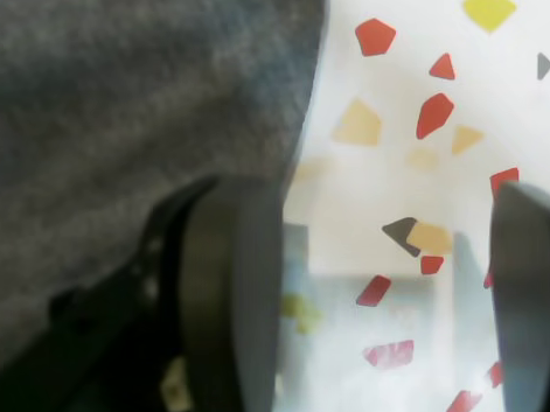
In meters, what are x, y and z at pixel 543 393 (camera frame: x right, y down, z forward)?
(0.037, 0.026, 0.082)

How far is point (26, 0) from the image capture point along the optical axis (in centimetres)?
16.0

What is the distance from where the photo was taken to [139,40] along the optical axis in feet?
0.53

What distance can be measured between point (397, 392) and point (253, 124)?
0.08 m

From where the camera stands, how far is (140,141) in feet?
0.53

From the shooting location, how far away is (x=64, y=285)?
0.16 metres

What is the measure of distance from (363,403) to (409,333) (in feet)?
0.08

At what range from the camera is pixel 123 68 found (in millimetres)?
161

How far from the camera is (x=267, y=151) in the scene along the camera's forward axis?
16.2cm

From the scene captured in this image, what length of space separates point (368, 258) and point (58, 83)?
0.08m

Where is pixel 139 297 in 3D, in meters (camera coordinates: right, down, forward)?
(-0.017, 0.012, 0.087)

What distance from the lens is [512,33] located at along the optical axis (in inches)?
6.40

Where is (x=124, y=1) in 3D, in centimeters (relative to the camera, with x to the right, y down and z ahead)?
(-3.3, -4.6, 16.0)

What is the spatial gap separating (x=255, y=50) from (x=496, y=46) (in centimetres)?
6.1

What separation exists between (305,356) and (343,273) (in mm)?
25

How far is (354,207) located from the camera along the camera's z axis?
166 millimetres

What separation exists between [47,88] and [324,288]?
8.1 cm

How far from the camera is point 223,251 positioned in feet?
0.29
